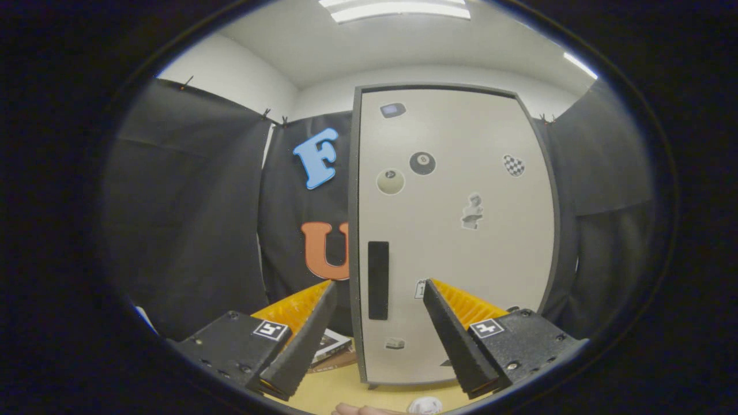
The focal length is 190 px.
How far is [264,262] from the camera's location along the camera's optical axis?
35.58 inches

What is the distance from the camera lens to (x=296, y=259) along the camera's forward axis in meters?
0.895

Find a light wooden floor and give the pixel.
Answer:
(345, 391)

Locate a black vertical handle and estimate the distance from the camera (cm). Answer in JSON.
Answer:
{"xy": [378, 280], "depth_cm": 30.4}

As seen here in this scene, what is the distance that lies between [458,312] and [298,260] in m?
0.956

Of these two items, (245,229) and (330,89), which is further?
(330,89)

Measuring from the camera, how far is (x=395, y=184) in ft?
1.057

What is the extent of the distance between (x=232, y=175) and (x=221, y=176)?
7.5 cm

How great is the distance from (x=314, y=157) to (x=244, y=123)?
0.528 m

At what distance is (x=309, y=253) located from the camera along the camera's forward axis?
0.874 metres

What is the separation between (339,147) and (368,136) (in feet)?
2.236

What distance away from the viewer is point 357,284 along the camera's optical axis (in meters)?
0.310

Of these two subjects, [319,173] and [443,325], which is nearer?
[443,325]

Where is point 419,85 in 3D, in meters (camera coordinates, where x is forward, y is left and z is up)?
(0.337, -0.108, 0.341)

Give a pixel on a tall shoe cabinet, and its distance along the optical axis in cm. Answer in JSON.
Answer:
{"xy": [455, 230], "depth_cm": 29.3}

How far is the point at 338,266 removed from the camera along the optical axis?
2.757 feet

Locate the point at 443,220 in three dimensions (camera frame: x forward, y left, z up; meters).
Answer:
(0.299, -0.116, -0.021)

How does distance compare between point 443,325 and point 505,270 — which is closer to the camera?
point 443,325

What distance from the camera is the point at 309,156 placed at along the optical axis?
0.983m

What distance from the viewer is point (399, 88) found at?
0.349 m
